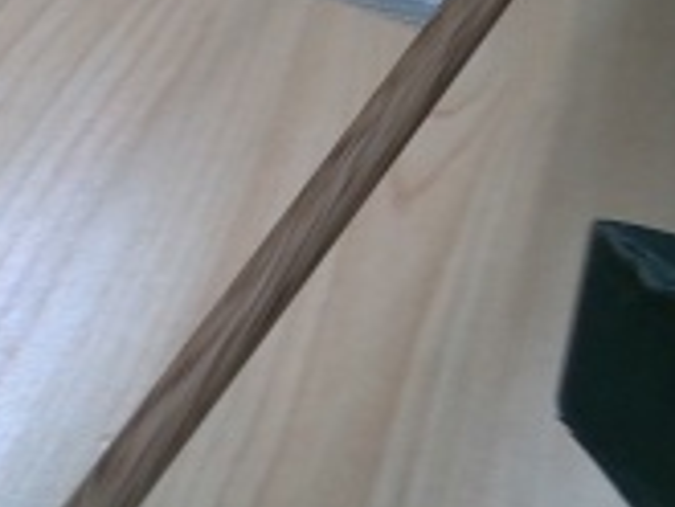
Please tell me the depth of the surface at (79, 173) as seen from the camera. A rough figure will do. -> The camera is 18 cm from the surface at (79, 173).
Answer this for the image: the surface at (529, 419) closer to the camera than the surface at (636, 410)? Return a boolean. -> False
Q: distance between the surface at (476, 500) and the surface at (366, 484)? A rough figure will do. -> About 2 cm.
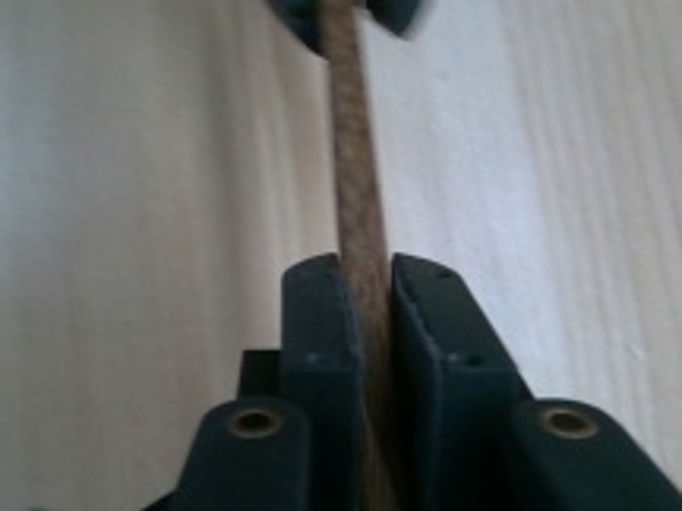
Please tell me the depth of the surface at (64, 228) as seen from the camera. A rough figure will do. -> The camera is 18 cm from the surface at (64, 228).
Answer this for the image: the surface at (478, 452) closer to the camera than the surface at (222, 364)? Return a boolean. -> True
Q: distance between the surface at (658, 39) and the surface at (105, 127)? A rough figure will do. -> About 16 cm.
